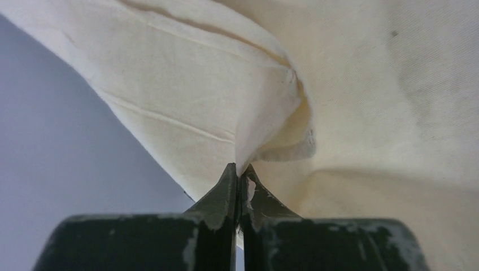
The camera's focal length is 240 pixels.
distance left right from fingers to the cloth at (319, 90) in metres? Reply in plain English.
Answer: The arm's lateral step to align the jaws with the cloth is 0.04 m to the right.
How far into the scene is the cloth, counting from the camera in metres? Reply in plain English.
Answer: The camera depth at the cloth is 0.13 m.
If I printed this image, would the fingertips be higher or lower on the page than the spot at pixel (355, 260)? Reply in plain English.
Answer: In the image, the fingertips appear higher than the spot at pixel (355, 260).
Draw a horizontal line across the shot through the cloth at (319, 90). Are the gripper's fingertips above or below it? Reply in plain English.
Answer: In the shot, the gripper's fingertips are below the cloth at (319, 90).
